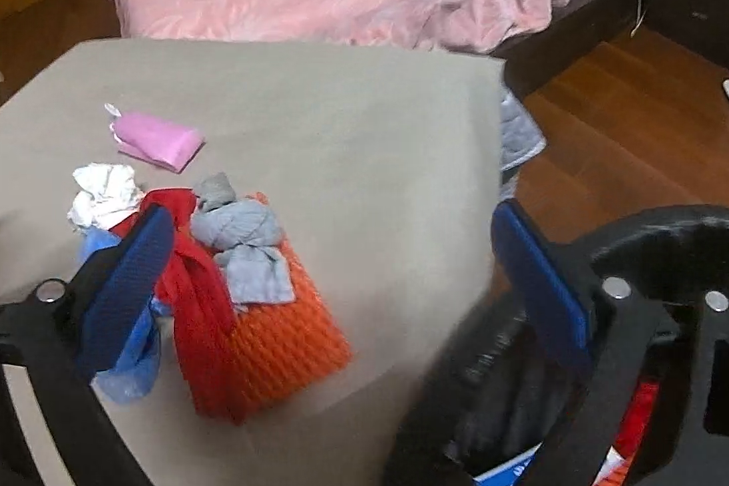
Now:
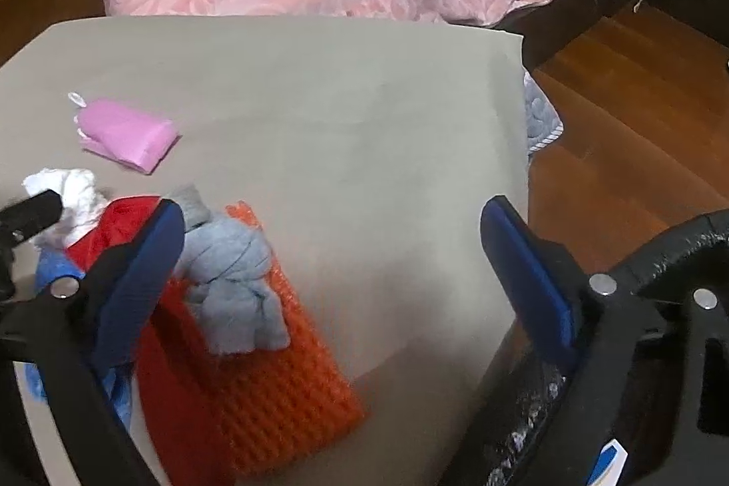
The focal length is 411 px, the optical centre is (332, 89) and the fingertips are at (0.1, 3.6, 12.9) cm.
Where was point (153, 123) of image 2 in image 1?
[182, 131]
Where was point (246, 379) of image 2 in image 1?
[258, 327]
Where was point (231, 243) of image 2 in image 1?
[252, 216]
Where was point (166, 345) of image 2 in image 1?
[197, 293]
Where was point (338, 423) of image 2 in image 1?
[332, 359]
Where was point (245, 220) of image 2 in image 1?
[262, 202]
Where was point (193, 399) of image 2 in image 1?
[216, 340]
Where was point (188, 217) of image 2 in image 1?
[217, 197]
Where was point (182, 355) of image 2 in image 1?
[209, 302]
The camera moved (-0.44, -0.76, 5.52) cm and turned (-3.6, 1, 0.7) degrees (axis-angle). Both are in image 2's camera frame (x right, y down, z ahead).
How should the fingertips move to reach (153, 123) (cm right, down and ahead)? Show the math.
Match in image 1: (182, 131)
Lens distortion: too large to triangulate
Depth: about 25.8 cm
Right of the camera: about -12.1 cm
Down from the camera: about 2.3 cm
From the fingertips = (right, down, depth) - fingertips = (-12.1, 2.3, 25.8) - (0.1, 3.6, 12.9) = (-12.2, -1.3, 12.9) cm
Is that point where the fingertips would close? no
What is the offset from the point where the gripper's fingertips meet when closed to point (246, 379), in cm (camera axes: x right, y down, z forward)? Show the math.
Match in image 1: (258, 327)
Lens distortion: too large to triangulate
Depth: about 13.5 cm
Right of the camera: about -3.5 cm
Down from the camera: about 11.9 cm
From the fingertips = (right, down, depth) - fingertips = (-3.5, 11.9, 13.5) - (0.1, 3.6, 12.9) = (-3.6, 8.3, 0.6) cm
Is that point where the fingertips would close? no
